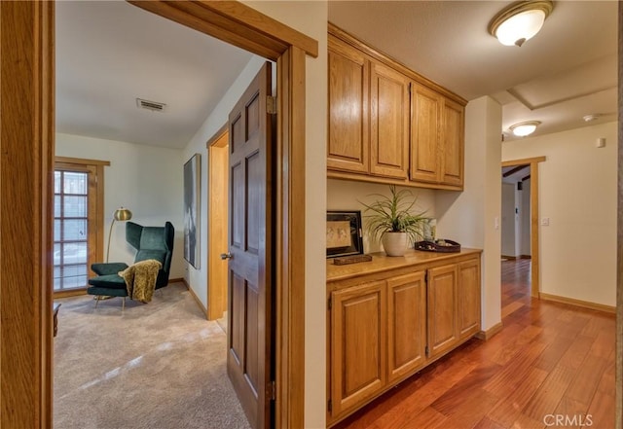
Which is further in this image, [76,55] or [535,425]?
[76,55]

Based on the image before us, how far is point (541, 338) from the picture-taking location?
251 cm

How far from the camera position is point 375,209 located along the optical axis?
2.28 metres

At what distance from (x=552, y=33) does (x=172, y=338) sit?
378cm

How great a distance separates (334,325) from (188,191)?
319 cm

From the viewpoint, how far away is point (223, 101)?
2506mm

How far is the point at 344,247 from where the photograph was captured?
2.04m

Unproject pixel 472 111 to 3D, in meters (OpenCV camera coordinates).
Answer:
(1.60, -1.02, 2.58)

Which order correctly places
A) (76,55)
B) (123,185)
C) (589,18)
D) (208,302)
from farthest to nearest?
(123,185), (208,302), (76,55), (589,18)

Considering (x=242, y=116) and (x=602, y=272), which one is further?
(x=602, y=272)

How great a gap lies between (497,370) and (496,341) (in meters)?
0.54

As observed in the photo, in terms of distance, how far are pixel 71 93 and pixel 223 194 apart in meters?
1.62

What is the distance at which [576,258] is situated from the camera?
3.47 metres

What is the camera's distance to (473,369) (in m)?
2.01

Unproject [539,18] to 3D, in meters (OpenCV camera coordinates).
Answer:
(1.24, -1.06, 1.41)

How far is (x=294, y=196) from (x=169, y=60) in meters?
1.62

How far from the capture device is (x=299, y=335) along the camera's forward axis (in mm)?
1186

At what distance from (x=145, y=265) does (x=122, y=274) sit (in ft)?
0.81

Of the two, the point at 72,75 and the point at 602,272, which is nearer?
the point at 72,75

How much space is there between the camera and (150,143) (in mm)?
4188

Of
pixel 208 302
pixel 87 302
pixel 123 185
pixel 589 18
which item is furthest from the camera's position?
pixel 123 185

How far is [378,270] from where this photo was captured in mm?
1568

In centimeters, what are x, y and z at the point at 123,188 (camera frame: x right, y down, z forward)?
(-302, -42, 418)
